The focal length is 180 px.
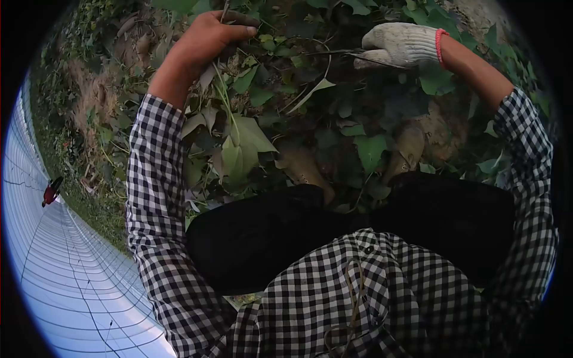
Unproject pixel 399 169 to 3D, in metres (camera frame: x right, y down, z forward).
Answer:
(0.292, -0.043, 0.400)

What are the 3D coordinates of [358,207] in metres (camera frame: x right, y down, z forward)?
(0.218, 0.063, 0.506)

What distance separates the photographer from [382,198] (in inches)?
16.86

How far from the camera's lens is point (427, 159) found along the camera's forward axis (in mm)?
406

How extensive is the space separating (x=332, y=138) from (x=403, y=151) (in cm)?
22.3

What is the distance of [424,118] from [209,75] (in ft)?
1.652

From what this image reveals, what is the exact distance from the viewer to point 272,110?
38.7 cm

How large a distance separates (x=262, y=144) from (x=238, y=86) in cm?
17.4

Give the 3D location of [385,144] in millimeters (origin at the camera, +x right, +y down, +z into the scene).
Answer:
(191, -79, 302)

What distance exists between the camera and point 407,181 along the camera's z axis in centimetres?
33.2

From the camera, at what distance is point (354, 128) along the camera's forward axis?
30.4 centimetres

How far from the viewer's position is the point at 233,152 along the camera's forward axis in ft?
0.728

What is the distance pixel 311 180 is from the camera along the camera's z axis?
0.485 meters

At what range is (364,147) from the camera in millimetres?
306

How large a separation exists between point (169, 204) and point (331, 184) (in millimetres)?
438

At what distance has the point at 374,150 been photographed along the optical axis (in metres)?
0.303
